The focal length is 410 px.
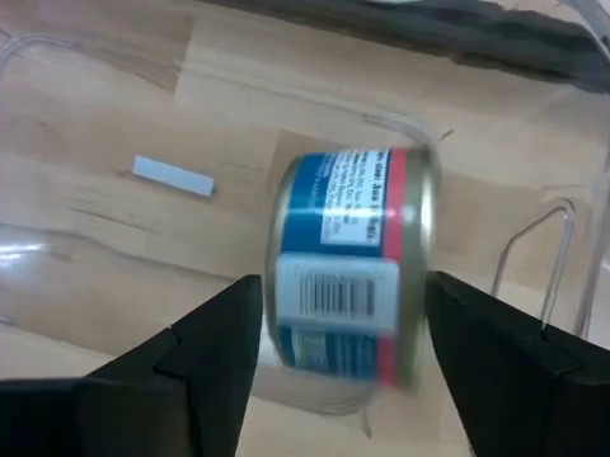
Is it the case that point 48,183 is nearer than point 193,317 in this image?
No

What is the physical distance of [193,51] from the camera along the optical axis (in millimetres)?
201

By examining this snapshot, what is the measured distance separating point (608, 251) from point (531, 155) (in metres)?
0.06

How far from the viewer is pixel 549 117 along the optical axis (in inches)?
7.48

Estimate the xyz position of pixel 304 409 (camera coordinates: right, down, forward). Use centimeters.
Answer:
(0.0, 8.8, 20.2)

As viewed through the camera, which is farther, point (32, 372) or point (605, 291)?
point (32, 372)

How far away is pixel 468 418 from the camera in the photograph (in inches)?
3.39

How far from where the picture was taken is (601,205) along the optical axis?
0.621ft

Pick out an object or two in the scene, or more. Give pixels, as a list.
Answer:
- blue-labelled tin can (346, 265)

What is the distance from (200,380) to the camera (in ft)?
0.21

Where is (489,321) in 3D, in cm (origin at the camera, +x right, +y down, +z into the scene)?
(3.5, 1.8, 7.7)

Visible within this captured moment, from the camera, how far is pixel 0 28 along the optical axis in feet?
0.69

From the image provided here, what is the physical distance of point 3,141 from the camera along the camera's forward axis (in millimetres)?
210

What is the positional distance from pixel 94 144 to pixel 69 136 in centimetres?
1.4

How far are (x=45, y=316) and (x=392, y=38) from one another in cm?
21.9

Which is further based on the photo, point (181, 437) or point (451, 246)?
point (451, 246)

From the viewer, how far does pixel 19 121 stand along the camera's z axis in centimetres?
20.9

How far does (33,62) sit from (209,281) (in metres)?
0.14
